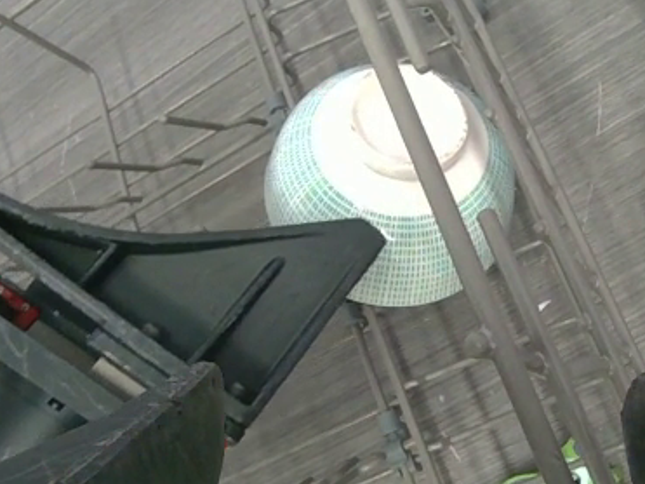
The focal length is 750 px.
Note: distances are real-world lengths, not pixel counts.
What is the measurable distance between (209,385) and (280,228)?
104 mm

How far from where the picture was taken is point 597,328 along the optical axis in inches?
13.46

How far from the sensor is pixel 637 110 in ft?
1.175

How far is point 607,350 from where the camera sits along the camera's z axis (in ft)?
1.104

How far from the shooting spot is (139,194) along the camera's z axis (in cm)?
50.0

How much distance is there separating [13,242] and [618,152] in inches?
10.72

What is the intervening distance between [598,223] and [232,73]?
24.8 centimetres

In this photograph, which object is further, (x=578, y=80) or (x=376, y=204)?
(x=578, y=80)

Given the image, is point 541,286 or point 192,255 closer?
point 192,255

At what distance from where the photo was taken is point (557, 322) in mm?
352

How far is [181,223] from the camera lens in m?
0.480

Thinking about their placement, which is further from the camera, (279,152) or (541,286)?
(541,286)

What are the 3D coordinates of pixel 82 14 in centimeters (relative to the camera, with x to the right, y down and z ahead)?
(-16.1, -15.5, 56.0)

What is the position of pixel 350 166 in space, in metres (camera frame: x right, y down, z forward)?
(0.012, -0.029, 0.300)

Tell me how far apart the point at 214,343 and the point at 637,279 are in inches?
8.48

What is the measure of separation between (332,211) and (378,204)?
0.018m

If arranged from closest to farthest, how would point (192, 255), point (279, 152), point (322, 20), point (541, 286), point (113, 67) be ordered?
1. point (192, 255)
2. point (279, 152)
3. point (541, 286)
4. point (322, 20)
5. point (113, 67)

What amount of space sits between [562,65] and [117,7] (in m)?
0.313

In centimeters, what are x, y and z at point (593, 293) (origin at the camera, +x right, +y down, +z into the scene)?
(13.1, 2.4, 34.7)

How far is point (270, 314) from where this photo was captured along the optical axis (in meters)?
0.233

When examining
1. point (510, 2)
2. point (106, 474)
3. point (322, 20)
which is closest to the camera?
point (106, 474)

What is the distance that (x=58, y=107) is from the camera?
0.553 m

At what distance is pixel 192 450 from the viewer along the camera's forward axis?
0.433 feet
